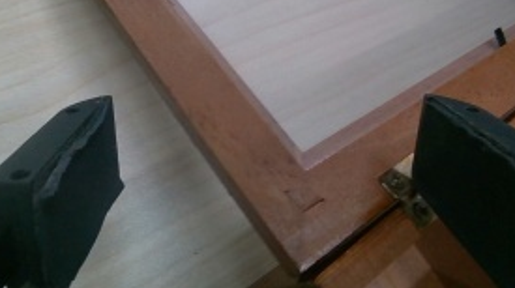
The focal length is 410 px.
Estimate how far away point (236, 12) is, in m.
0.18
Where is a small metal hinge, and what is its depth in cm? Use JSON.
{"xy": [396, 182], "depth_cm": 8.9}
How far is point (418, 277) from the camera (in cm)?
13.1
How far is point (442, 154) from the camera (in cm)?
8.1
